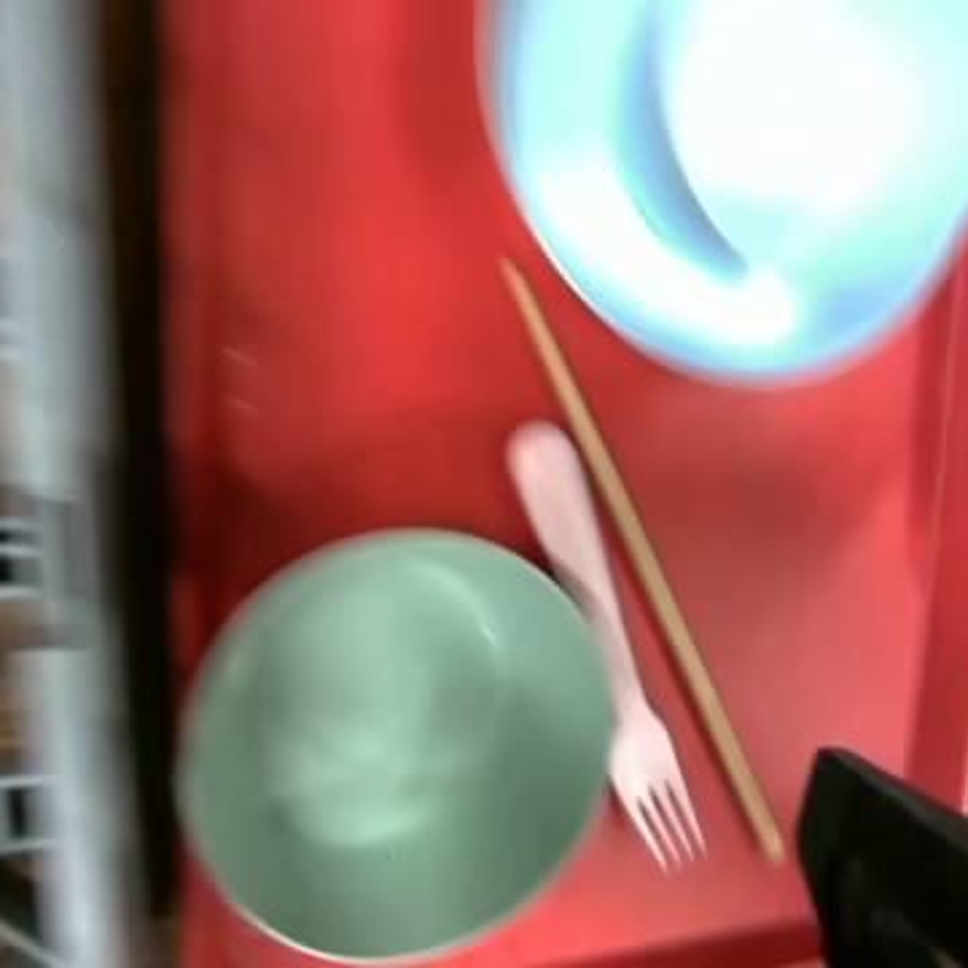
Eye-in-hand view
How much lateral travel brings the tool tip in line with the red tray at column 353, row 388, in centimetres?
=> Left: 1.0 cm
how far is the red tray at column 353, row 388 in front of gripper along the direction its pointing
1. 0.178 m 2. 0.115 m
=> 1. 0.178 m
